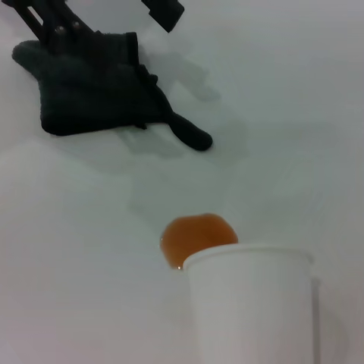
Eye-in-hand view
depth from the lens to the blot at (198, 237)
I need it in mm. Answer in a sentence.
The depth of the blot at (198, 237) is 302 millimetres.
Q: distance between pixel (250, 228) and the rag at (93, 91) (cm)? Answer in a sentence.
The distance from pixel (250, 228) to the rag at (93, 91) is 15.5 centimetres.
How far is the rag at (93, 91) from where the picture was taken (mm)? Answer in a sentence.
The range from the camera to the rag at (93, 91) is 349 millimetres.
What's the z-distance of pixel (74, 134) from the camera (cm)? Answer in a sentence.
The camera sees pixel (74, 134) at a depth of 35.2 centimetres.
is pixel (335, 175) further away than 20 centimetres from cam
yes
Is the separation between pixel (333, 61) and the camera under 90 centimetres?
yes
